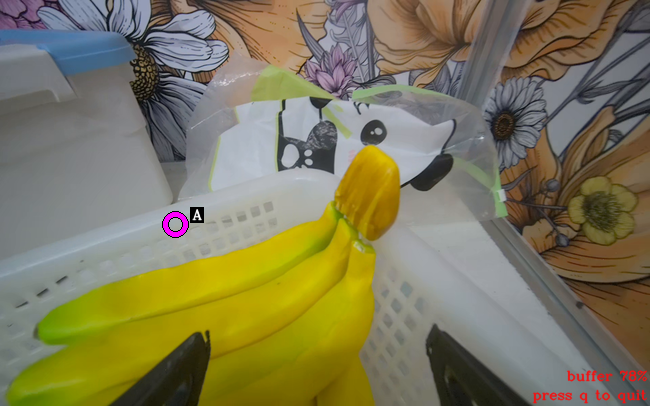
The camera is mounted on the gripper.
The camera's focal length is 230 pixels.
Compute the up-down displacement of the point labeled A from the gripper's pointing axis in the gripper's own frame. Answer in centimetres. up by 0.8
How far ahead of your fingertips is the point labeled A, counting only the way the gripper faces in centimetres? 7.9
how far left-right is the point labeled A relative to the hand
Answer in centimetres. left by 10.4
